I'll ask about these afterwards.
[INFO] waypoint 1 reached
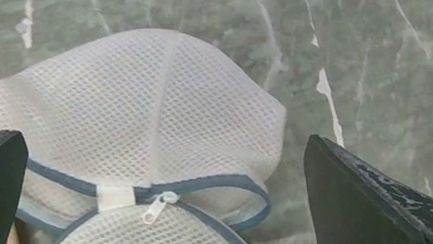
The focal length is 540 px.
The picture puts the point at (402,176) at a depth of 40 cm.
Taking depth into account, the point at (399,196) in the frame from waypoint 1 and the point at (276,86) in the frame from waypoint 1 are 31 cm apart.
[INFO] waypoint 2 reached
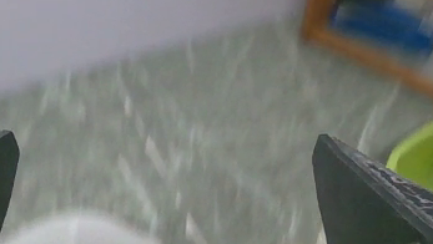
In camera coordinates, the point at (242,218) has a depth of 59 cm.
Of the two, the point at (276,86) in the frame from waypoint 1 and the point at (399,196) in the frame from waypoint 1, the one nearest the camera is the point at (399,196) in the frame from waypoint 1.
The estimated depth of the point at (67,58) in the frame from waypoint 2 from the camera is 71 cm.
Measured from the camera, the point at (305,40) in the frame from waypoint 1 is 43 cm away.
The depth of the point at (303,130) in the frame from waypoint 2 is 68 cm.
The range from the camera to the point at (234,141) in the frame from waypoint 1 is 35 cm.
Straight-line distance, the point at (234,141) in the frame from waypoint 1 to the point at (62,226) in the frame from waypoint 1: 12 cm.
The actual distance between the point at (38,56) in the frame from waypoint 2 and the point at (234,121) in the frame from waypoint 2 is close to 27 cm.
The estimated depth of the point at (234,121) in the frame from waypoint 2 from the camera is 68 cm.
